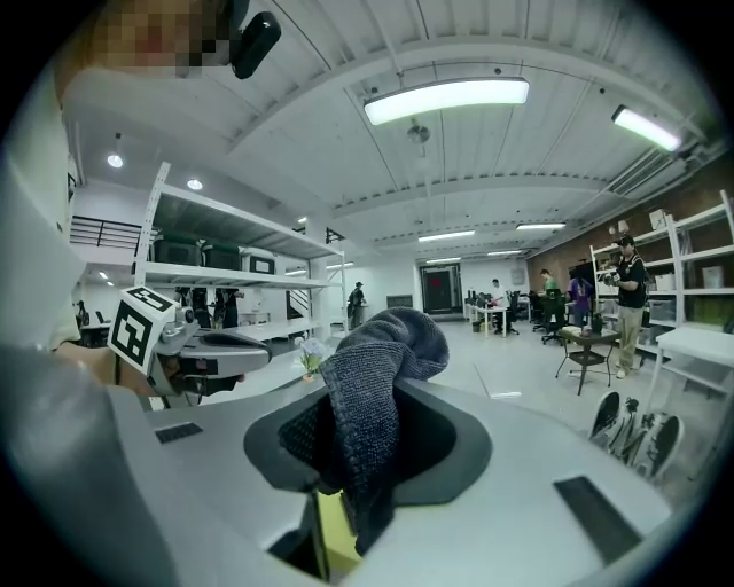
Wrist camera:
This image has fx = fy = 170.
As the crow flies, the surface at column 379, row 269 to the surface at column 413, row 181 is 10.8 feet.
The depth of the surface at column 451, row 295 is 19.9 feet.
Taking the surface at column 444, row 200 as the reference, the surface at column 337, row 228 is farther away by 1.7 feet.
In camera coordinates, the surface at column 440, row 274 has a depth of 20.3 feet.
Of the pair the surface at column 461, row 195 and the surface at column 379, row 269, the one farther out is the surface at column 379, row 269.
